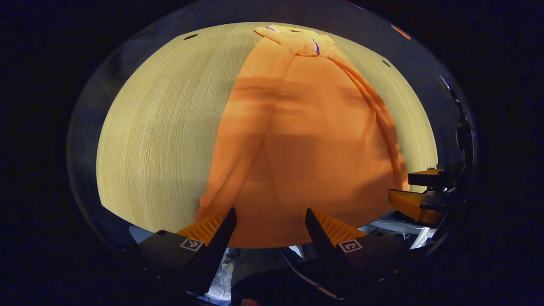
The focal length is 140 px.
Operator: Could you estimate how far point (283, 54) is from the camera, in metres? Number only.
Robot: 0.201
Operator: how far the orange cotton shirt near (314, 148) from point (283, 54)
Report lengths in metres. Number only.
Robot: 0.230
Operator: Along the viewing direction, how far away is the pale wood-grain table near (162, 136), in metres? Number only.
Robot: 0.150
